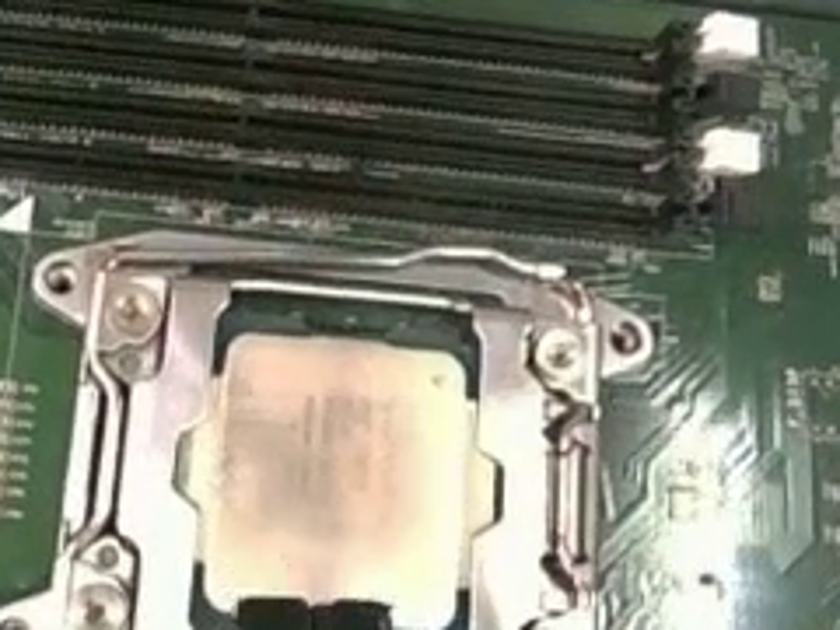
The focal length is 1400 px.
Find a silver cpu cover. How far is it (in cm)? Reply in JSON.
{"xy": [306, 421], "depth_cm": 21.6}
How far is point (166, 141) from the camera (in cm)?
23.7
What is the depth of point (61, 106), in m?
0.234
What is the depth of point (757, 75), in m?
0.229
